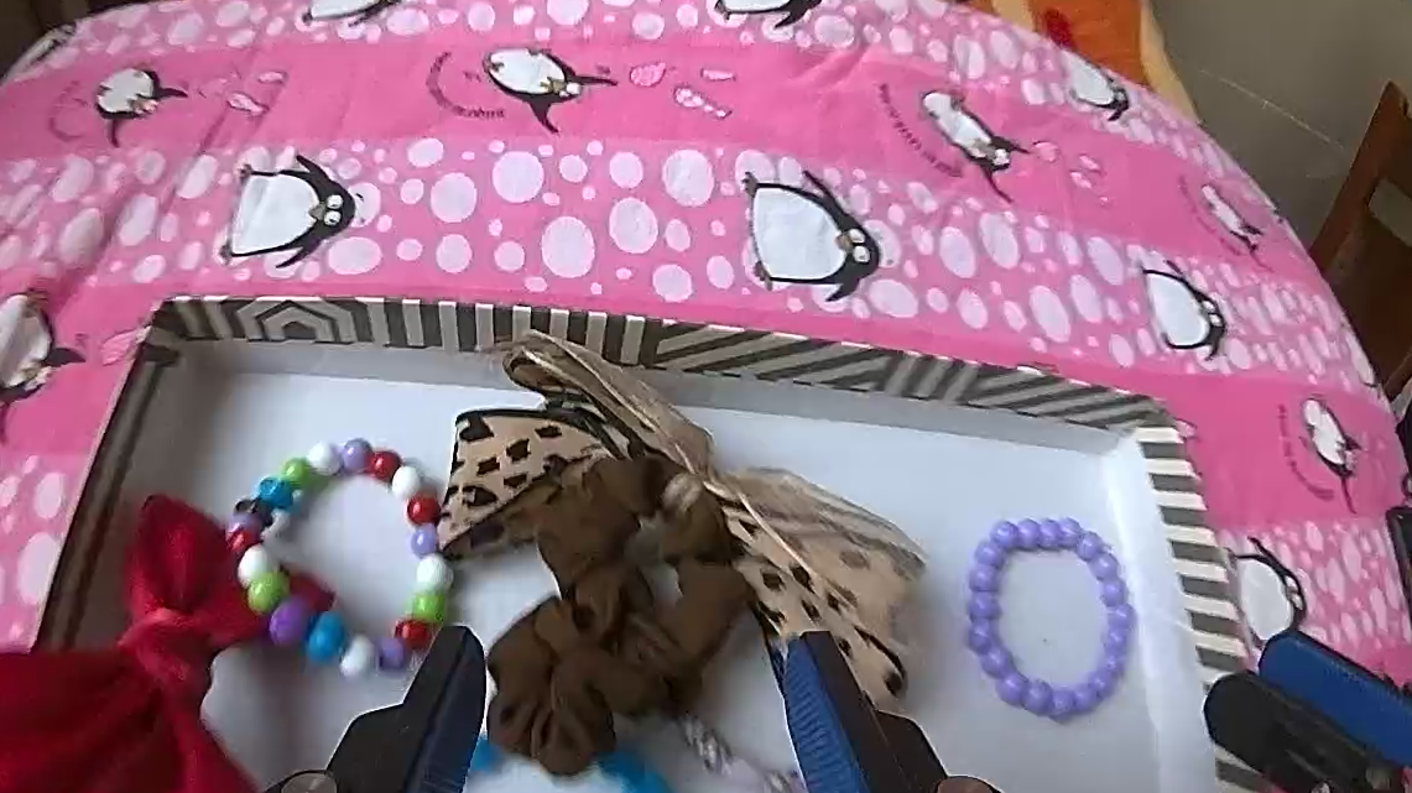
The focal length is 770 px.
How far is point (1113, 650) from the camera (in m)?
0.205
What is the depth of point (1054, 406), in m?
0.226
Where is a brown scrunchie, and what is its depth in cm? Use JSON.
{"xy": [603, 652], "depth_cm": 16.5}
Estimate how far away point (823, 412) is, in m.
0.233
